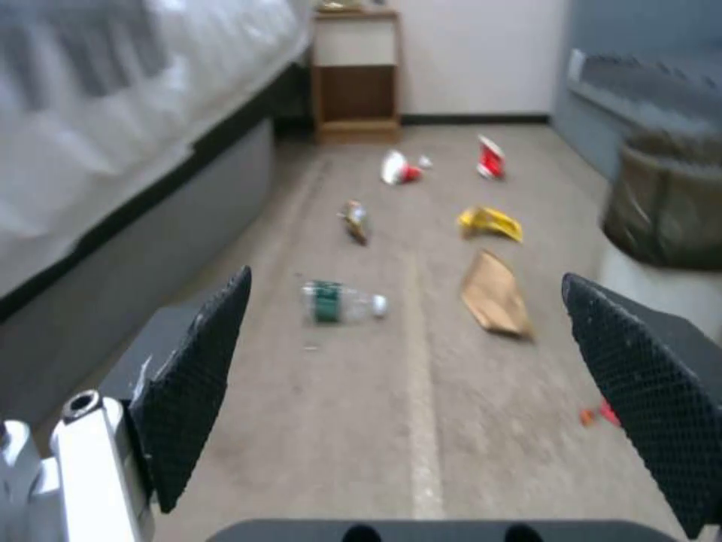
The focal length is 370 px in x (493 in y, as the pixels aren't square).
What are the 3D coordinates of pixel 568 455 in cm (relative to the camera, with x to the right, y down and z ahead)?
(28.4, 18.3, 49.9)

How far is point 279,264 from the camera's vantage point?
0.90 m

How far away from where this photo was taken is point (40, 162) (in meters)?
0.42

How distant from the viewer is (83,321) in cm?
60.1

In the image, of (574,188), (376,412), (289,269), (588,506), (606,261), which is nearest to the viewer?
(588,506)

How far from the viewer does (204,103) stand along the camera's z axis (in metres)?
0.78

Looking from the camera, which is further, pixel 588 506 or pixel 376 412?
pixel 376 412

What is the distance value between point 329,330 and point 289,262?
0.25 meters

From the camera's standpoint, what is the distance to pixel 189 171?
82.4 cm

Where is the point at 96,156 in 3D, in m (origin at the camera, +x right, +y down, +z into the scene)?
(-0.362, -0.123, 0.501)

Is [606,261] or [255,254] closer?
[606,261]

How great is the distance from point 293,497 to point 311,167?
1.13 m

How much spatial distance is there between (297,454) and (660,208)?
624mm

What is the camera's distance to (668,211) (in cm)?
56.6

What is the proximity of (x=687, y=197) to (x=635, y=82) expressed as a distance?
0.76 m

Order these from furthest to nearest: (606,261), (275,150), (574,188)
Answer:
(275,150) → (574,188) → (606,261)

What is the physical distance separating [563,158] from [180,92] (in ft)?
4.68

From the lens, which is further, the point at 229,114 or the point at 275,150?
the point at 275,150

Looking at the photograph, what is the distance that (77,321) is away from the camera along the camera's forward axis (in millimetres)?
587

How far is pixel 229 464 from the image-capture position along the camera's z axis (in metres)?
0.49

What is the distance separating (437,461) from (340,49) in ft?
4.64

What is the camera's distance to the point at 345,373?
629 mm

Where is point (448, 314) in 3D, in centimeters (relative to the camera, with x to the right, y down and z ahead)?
(17.9, 5.8, 75.1)
